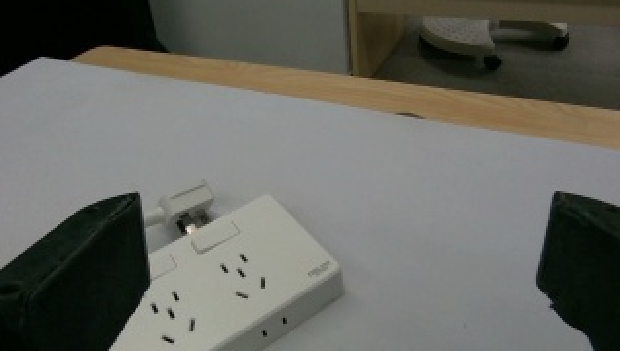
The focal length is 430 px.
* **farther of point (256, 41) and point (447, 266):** point (256, 41)
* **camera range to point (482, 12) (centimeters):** 130.7
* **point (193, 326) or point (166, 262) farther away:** point (166, 262)
